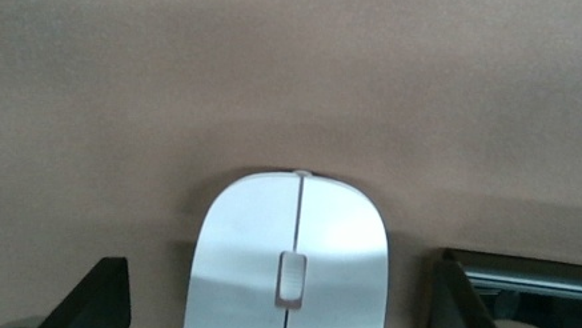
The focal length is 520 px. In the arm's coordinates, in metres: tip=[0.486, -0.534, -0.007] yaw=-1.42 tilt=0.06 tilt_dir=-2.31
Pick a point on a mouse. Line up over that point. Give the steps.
Mouse: at (283, 292)
Spot straight below the gripper: (280, 291)
Error right in the picture ≈ 0.002 m
Error up in the picture ≈ 0.011 m
Picture right, in the arm's axes = (cos(yaw), sin(yaw)) = (cos(-1.42), sin(-1.42)) = (0.150, -0.989)
Picture up, in the arm's axes = (-sin(yaw), cos(yaw)) = (0.989, 0.150)
Move = error right * picture right + error up * picture up = 0.002 * (0.150, -0.989) + 0.011 * (0.989, 0.150) = (0.011, 0.000) m
Target = tip + move = (0.486, -0.534) + (0.011, 0.000) = (0.497, -0.534) m
Distance to move = sqrt(0.011^2 + 0.000^2) = 0.011 m
Lined up already (within 0.02 m)? 0.011 < 0.02, so yes
